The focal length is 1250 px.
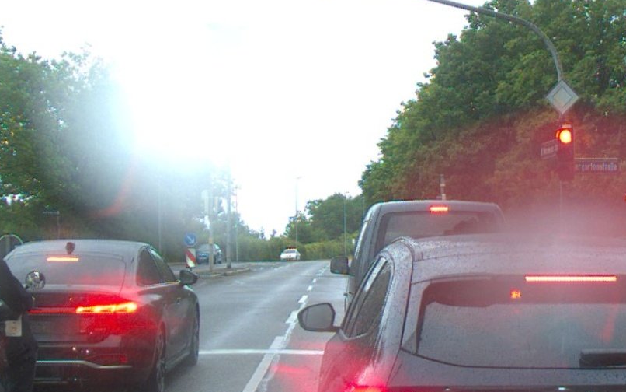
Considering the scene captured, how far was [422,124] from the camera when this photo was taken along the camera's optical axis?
72.0 metres

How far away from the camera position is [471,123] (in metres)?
66.9

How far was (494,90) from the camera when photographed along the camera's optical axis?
66065mm

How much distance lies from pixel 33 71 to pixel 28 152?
205 inches

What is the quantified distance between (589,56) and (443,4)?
3962 cm

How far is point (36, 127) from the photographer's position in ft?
250

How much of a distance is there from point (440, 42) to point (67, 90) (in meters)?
24.1

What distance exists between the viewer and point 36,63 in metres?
73.3

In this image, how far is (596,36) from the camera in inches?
2491

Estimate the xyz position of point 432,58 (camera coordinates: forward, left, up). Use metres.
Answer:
(73.52, -7.02, 7.67)

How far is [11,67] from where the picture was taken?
72.2 metres

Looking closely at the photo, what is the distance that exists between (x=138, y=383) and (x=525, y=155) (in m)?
49.6

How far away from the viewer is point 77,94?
80449 millimetres

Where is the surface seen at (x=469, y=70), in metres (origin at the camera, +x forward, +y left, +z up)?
(66.20, -8.30, 6.34)

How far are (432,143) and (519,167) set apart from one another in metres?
14.2

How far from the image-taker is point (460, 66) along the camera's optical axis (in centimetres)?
6649

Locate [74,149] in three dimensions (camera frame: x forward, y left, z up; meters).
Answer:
(81.27, 15.12, 2.80)
